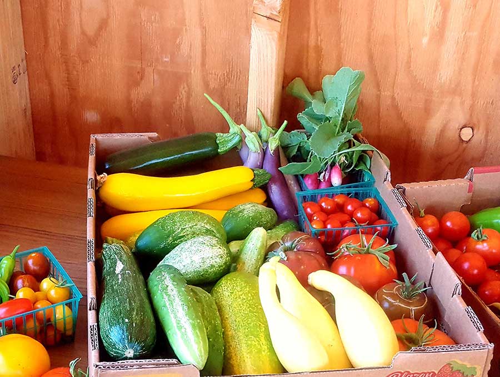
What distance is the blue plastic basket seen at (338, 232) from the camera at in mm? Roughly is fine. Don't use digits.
One thousand forty-two millimetres
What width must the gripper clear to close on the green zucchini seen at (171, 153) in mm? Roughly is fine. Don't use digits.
Thirty-nine millimetres
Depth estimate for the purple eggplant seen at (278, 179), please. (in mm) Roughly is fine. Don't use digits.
One thousand one hundred fifty-two millimetres
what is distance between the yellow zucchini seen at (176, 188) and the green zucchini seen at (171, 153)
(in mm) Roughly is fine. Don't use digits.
Sixty-two millimetres
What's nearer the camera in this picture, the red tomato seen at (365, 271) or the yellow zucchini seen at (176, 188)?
The red tomato
